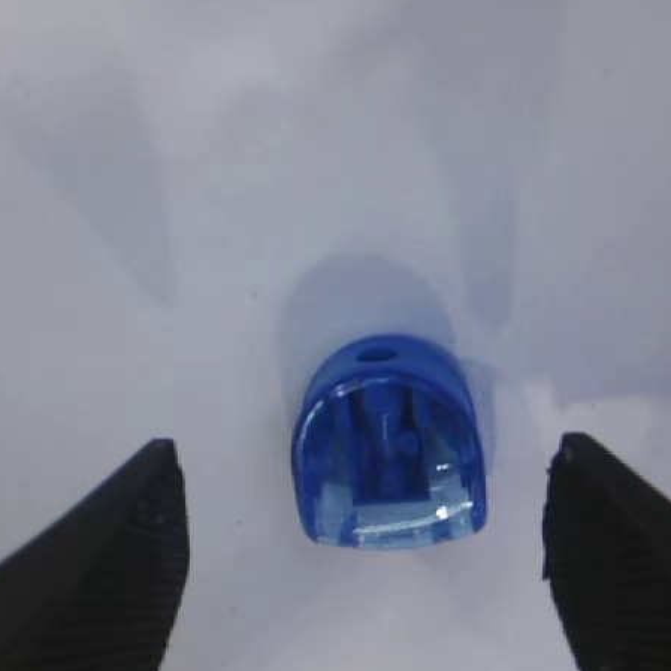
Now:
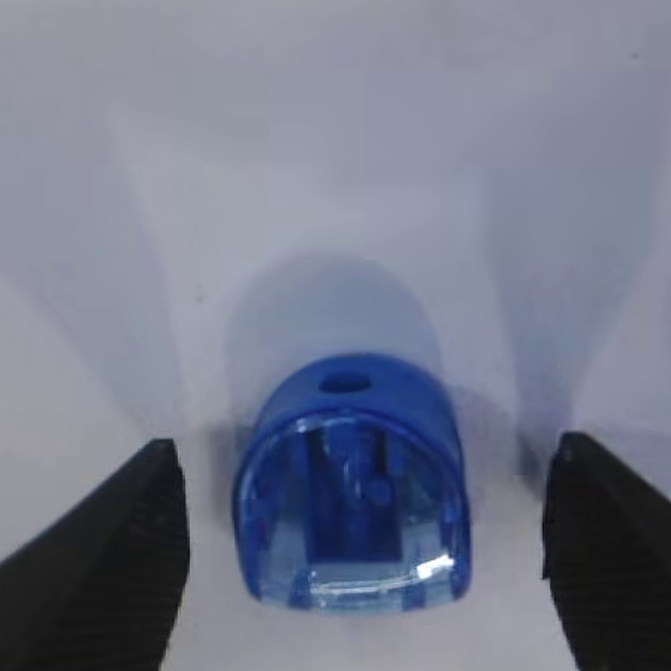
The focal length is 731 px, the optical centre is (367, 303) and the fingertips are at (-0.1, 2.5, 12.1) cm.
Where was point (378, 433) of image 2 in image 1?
[406, 391]
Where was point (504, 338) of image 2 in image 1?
[505, 317]
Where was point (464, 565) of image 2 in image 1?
[481, 504]
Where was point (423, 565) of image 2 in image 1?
[447, 506]
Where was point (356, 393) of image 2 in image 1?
[386, 361]
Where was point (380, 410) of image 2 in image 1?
[407, 371]
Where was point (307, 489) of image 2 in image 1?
[350, 443]
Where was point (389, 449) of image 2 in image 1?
[415, 404]
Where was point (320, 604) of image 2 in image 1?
[364, 541]
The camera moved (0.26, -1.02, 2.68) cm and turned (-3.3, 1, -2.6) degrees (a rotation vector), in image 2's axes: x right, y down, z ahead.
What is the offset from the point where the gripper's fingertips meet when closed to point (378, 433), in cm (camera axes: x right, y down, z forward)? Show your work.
In image 1: (406, 391)
Lens distortion: small
Corrected for the turn = (406, 391) rotated by (3.3, -1, 2.6) degrees = (390, 350)
Shift in y = 350 - 433 = -83 px
Pixels from centre = 350 - 303 = 47 px
Depth = (focal length · move down - pixels from centre · move ahead) / shift = (731 · (-1.02) - 47 · 2.68) / (-83) = (-745.62 - 125.96) / (-83) = -871.58 / (-83) = 10.5 cm
Right of the camera = (x - centre x) · depth / focal length = (378 - 367) · 10.5 / 731 = 0.2 cm
Down from the camera = (y - centre y) · depth / focal length = (433 - 303) · 10.5 / 731 = 1.9 cm
From the fingertips = (right, down, depth) - fingertips = (0.2, 1.9, 10.5) - (-0.1, 2.5, 12.1) = (0.3, -0.6, -1.6) cm
Between the fingers? maybe
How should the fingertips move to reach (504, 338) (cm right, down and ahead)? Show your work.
In image 1: (505, 317)
Lens distortion: small
Corrected for the turn = (505, 317) rotated by (3.3, -1, 2.6) degrees = (492, 281)
Shift in y = 281 - 338 = -57 px
Pixels from centre = 281 - 303 = -22 px
Depth = (focal length · move down - pixels from centre · move ahead) / shift = (731 · (-1.02) - (-22) · 2.68) / (-57) = (-745.62 - (-58.96)) / (-57) = -686.66 / (-57) = 12.0 cm
Right of the camera = (x - centre x) · depth / focal length = (504 - 367) · 12.0 / 731 = 2.2 cm
Down from the camera = (y - centre y) · depth / focal length = (338 - 303) · 12.0 / 731 = 0.6 cm
From the fingertips = (right, down, depth) - fingertips = (2.2, 0.6, 12.0) - (-0.1, 2.5, 12.1) = (2.3, -1.9, -0.1) cm
Between the fingers? no
